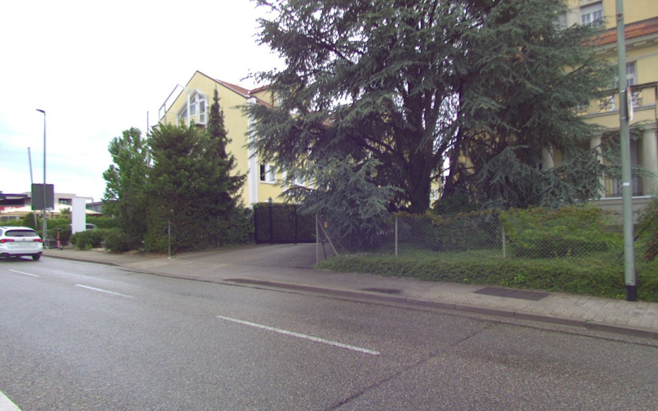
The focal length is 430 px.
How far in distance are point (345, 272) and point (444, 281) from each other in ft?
9.63

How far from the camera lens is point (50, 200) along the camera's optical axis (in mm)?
26866

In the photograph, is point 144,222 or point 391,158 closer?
point 391,158

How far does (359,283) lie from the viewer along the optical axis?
34.4 feet

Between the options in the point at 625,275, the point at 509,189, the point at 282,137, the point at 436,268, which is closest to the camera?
the point at 625,275

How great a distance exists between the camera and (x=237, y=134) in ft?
115

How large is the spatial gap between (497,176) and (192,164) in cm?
1265

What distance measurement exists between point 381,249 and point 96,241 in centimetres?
1741

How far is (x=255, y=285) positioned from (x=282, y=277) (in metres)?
1.01

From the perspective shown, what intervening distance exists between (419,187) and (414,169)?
72 cm

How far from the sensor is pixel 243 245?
70.8 feet

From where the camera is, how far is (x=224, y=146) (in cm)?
2228

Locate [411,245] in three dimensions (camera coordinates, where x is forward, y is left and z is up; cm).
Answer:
(1450, -275, -129)

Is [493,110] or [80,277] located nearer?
[493,110]

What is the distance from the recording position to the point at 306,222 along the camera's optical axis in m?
25.4

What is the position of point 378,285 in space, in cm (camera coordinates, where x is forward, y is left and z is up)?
(1027, -116, -183)

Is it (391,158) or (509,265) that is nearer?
(509,265)

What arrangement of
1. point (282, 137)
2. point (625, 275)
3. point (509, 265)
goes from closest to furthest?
1. point (625, 275)
2. point (509, 265)
3. point (282, 137)

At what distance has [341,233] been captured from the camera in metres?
14.4

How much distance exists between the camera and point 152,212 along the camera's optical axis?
18.7 metres

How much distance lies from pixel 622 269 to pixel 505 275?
6.78 ft

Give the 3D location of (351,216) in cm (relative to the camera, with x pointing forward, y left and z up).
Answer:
(1259, -65, -30)

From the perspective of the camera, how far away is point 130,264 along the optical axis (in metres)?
16.7
